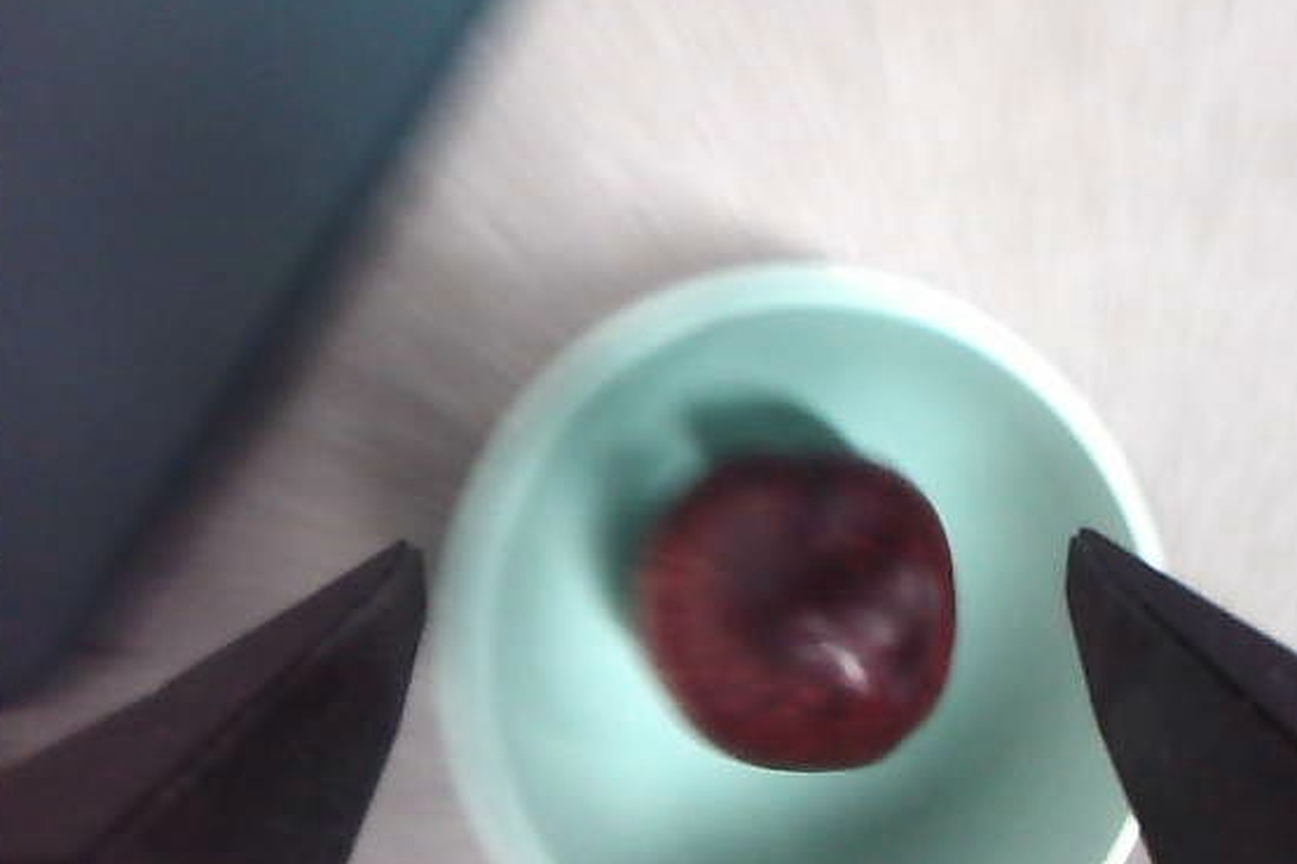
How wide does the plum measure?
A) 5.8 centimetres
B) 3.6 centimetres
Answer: A)
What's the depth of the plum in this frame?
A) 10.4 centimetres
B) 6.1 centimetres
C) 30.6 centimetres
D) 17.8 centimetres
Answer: D)
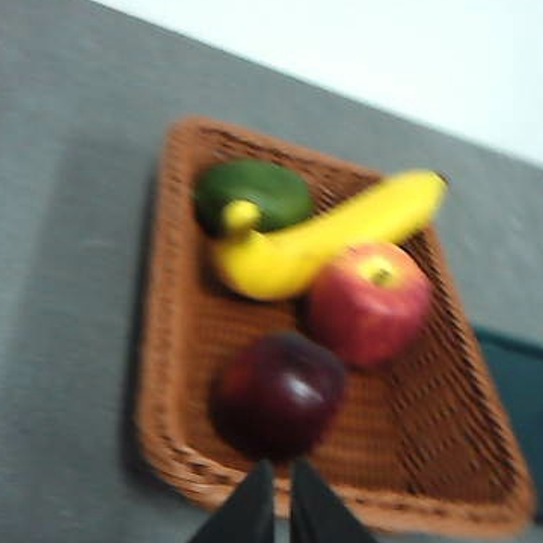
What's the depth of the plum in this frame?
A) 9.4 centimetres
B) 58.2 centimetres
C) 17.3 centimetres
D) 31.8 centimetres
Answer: D)
